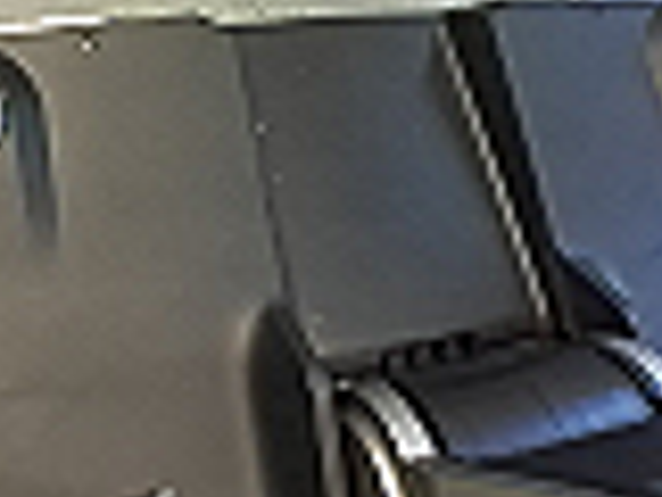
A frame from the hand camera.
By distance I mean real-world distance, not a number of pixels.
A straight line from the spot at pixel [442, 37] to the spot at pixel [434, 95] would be 2.1 inches long.
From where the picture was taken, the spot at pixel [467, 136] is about 21.9 inches away.
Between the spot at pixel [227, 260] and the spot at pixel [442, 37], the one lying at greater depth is the spot at pixel [442, 37].
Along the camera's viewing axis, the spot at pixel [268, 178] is 19.5 inches out.
